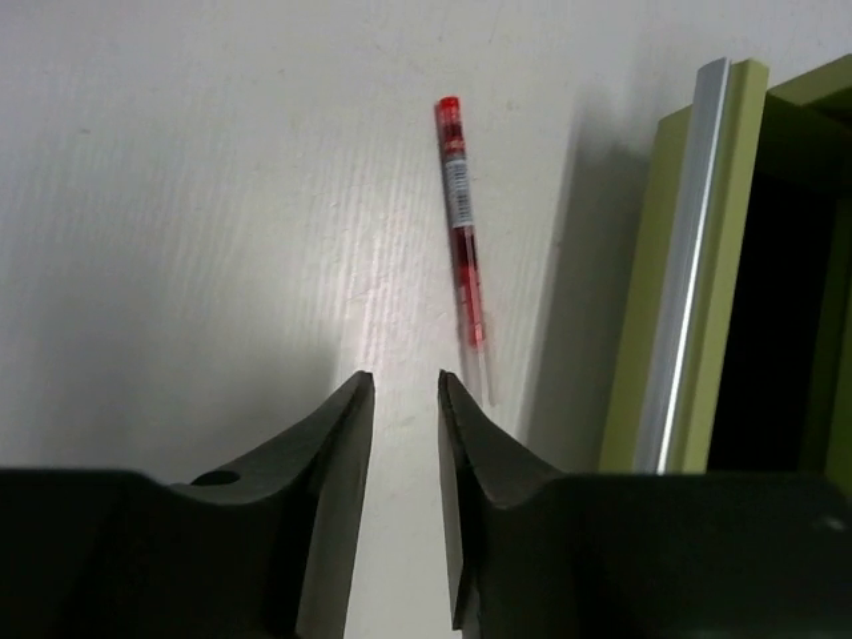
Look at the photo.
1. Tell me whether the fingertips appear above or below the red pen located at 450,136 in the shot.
below
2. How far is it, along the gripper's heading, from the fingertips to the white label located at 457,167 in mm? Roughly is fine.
120 millimetres
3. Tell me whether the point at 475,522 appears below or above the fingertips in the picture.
below
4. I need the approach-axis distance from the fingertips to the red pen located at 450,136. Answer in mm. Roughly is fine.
131 millimetres
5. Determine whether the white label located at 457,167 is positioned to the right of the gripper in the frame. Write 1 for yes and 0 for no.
1
